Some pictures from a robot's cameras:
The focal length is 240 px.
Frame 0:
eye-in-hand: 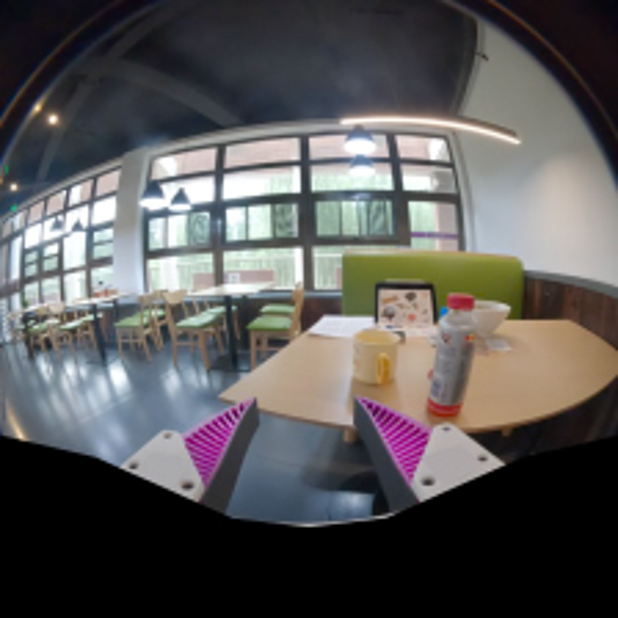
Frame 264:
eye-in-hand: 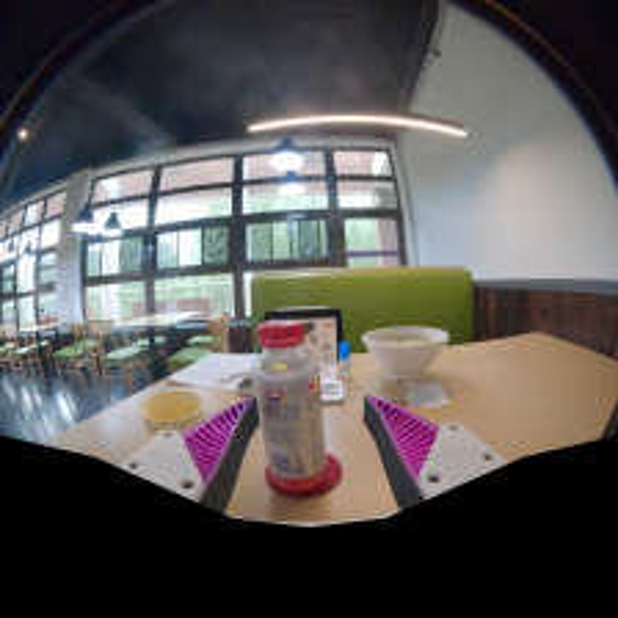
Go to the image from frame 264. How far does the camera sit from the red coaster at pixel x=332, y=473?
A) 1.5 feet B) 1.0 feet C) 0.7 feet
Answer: C
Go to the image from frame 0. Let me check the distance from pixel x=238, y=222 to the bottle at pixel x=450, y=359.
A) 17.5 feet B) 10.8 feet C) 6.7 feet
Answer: B
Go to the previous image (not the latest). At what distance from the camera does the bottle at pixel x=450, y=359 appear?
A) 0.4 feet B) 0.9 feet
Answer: B
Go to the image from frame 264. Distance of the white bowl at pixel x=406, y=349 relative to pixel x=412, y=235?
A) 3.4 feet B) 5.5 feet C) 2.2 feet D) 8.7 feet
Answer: D
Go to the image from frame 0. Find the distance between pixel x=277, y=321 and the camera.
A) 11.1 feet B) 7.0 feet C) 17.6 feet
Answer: B
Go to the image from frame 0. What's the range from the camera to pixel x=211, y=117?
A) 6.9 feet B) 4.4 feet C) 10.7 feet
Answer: A
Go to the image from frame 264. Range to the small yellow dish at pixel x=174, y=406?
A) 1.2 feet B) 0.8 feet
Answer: B
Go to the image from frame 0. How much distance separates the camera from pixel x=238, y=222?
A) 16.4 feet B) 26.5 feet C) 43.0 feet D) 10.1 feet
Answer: D
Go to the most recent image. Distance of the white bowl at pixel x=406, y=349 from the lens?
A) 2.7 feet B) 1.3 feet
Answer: B
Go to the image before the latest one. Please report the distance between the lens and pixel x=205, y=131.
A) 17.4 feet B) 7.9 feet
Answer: B
